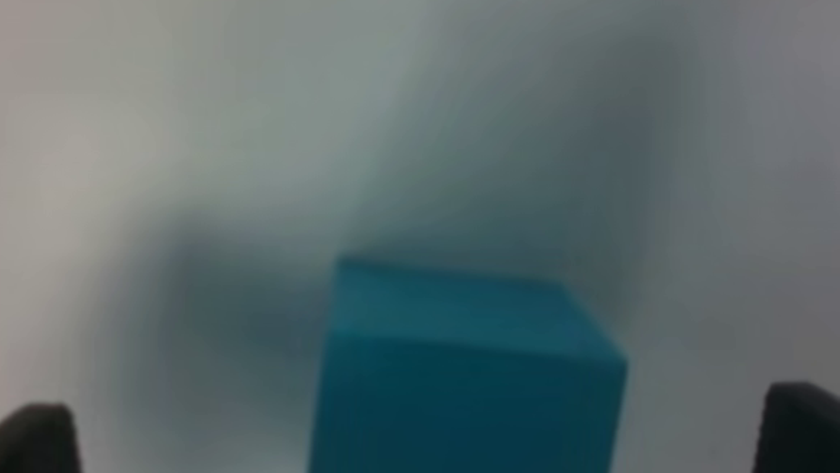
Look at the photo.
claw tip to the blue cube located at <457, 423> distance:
0.6 in.
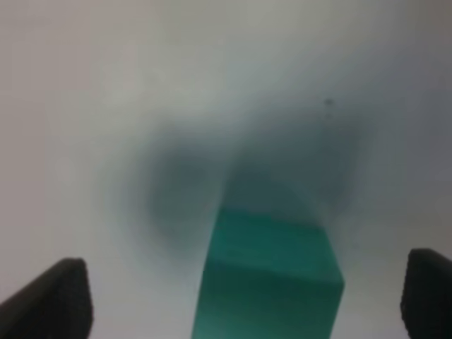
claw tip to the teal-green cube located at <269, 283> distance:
0.3 in.
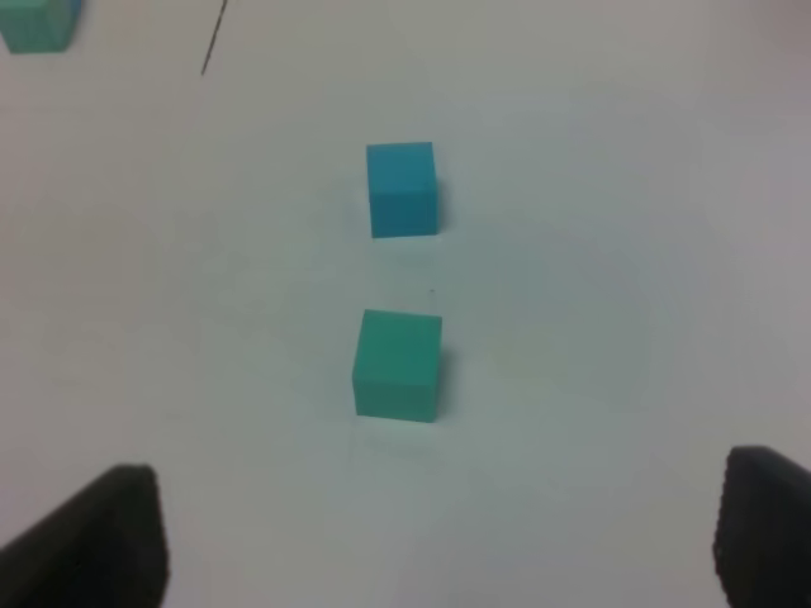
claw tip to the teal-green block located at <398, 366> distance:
9.5 in.
